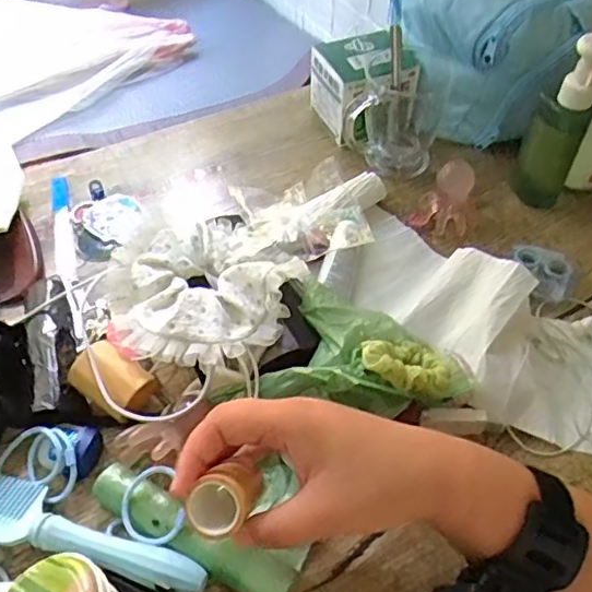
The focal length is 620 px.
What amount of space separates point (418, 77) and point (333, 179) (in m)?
0.17

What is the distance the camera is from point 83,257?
21.95 inches

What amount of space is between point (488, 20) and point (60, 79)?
0.71 metres

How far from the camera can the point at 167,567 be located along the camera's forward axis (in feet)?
1.23

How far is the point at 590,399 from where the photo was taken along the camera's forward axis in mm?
466

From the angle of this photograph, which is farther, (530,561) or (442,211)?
(442,211)

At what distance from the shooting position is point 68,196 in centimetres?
60.6

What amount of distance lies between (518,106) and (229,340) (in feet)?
1.25

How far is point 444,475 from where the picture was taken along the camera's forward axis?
32.0cm

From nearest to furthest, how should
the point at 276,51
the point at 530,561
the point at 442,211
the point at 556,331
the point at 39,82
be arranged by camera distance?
the point at 530,561 < the point at 556,331 < the point at 442,211 < the point at 39,82 < the point at 276,51

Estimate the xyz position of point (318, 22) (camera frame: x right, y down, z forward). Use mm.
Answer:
(39, -474, 1089)

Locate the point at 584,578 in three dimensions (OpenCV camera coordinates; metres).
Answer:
(0.157, 0.153, 0.329)

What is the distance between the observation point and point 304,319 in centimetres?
48.5

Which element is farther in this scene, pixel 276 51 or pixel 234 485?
pixel 276 51

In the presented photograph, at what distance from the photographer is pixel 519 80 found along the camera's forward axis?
1.892ft

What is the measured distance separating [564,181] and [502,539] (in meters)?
0.39

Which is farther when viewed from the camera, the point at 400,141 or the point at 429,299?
the point at 400,141

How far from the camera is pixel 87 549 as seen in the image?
0.38 metres

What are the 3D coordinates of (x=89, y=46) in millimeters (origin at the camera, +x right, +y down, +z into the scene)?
(-339, -408, 1037)

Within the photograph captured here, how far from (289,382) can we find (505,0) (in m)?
0.38

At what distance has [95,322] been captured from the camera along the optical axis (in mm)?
501

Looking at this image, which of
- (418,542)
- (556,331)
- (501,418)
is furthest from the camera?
(556,331)

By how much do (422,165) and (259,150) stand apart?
17.0 cm
